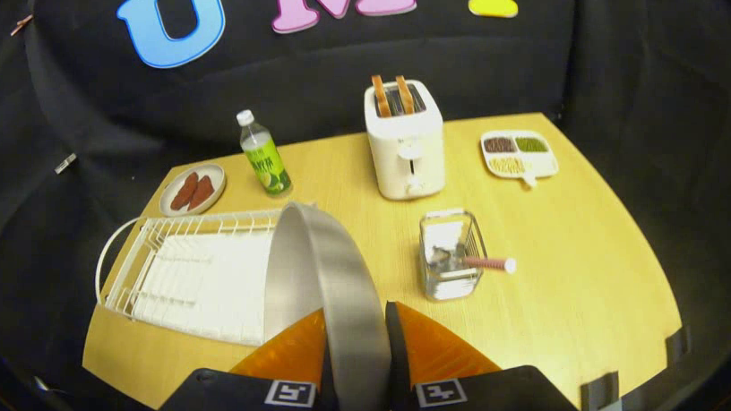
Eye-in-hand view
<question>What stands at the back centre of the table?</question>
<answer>A white toaster</answer>
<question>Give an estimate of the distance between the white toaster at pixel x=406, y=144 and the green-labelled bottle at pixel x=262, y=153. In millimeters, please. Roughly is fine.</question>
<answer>257 mm</answer>
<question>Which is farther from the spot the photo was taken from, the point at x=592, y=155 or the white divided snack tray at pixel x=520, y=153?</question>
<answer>the point at x=592, y=155</answer>
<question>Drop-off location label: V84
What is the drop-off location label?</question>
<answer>The drop-off location label is V84.</answer>
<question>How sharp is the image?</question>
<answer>Slightly soft and blurry</answer>
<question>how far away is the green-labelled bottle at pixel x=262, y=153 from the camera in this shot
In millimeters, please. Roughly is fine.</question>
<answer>500 mm</answer>
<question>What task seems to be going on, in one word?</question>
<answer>Tidying</answer>
